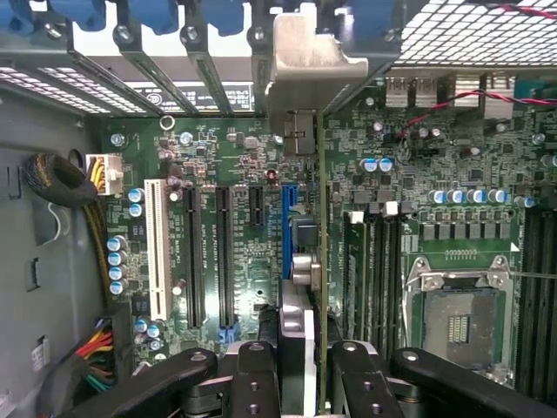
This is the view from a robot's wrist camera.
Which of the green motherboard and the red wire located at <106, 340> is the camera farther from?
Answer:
green motherboard
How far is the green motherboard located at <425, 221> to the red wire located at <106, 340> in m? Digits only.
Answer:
0.209
